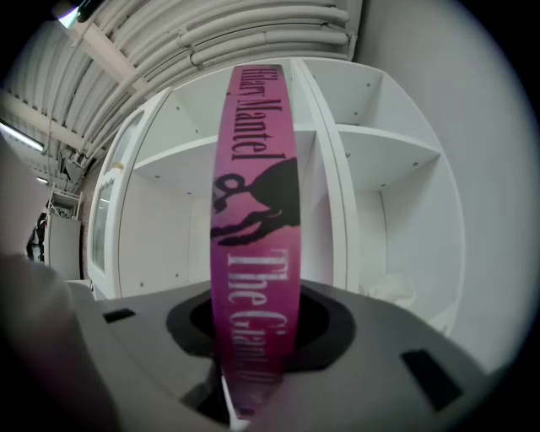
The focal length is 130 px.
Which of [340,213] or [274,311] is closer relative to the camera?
[274,311]

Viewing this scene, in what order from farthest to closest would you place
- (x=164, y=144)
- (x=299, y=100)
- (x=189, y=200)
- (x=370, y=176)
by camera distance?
(x=189, y=200) > (x=164, y=144) > (x=370, y=176) > (x=299, y=100)

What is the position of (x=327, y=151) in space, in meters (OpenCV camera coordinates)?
(0.077, -0.082, 0.144)

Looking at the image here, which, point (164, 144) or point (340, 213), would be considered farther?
point (164, 144)

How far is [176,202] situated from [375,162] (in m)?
0.537

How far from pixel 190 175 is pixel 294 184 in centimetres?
29.2

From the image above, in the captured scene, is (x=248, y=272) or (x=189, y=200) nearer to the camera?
(x=248, y=272)

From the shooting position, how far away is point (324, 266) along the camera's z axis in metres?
0.147

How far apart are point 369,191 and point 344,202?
334mm

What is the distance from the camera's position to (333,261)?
122 mm

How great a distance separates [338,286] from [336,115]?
561 mm

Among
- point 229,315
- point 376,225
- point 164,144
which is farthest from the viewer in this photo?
point 376,225

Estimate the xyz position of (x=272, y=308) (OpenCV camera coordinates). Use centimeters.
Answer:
(0.3, 5.2, 6.2)

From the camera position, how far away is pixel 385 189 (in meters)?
0.323

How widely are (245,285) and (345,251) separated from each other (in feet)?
0.363

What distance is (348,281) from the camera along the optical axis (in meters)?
0.113

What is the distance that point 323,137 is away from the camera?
14.8cm

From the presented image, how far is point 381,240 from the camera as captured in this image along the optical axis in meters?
0.320

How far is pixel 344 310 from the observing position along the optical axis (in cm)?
5.2

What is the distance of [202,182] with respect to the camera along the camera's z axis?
31.1 centimetres

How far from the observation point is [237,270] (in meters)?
0.063

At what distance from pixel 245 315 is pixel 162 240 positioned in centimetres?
36.8

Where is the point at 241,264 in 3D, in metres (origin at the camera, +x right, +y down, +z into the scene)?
(-0.013, 0.025, 0.063)
